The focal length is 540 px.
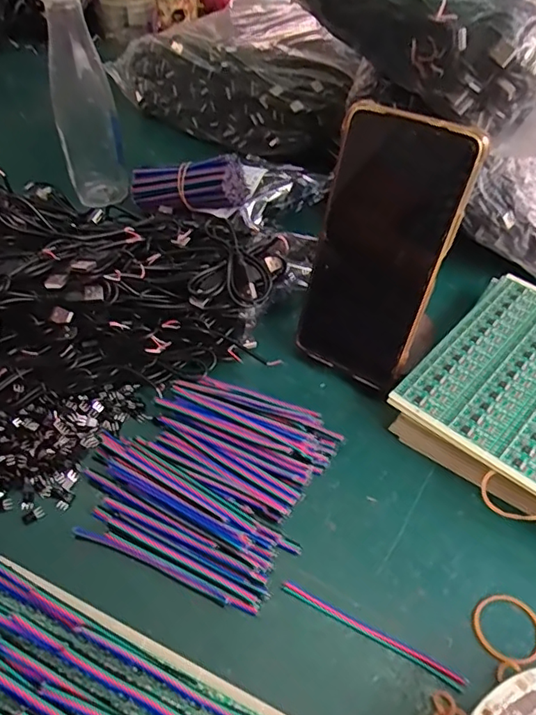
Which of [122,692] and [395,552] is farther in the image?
[395,552]

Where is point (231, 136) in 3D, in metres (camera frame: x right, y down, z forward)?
(-0.041, -0.241, 0.590)

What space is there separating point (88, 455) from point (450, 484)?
0.227 metres

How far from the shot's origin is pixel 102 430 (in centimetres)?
35.0

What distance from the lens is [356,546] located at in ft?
1.020

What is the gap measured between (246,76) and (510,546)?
0.479m

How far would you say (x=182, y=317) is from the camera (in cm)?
38.9

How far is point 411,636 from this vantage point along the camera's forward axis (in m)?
0.280

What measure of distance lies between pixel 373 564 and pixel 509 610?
0.071m

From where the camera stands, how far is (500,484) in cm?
31.7

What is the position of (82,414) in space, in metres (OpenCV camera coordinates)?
(-0.125, 0.039, 0.356)

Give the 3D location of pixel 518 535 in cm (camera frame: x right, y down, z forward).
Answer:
(14.1, 10.1, 31.6)

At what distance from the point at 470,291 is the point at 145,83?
0.438 m

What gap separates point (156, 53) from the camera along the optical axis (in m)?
0.599

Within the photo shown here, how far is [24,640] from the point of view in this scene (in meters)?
0.265

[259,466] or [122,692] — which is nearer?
[122,692]

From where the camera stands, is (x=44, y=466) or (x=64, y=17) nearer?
(x=44, y=466)

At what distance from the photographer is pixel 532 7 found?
34.4 cm

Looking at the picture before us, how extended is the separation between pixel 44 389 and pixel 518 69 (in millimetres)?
368

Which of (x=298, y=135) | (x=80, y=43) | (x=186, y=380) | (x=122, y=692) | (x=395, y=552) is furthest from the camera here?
(x=298, y=135)

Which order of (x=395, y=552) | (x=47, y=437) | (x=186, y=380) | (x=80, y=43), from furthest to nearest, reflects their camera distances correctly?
(x=80, y=43), (x=186, y=380), (x=47, y=437), (x=395, y=552)

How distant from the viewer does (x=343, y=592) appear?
0.293m

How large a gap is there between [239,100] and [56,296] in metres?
0.314
